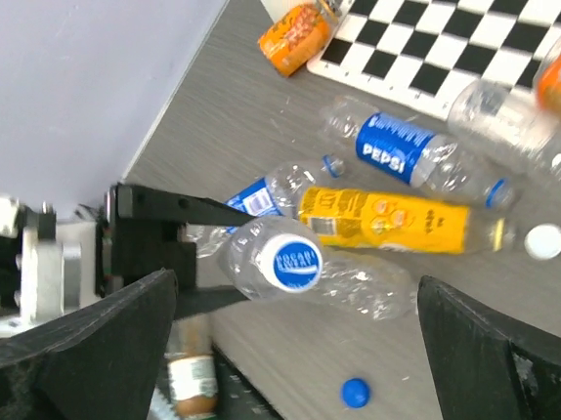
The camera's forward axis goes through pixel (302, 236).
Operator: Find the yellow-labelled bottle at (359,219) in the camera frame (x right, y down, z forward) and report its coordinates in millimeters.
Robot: (57, -17, 427)
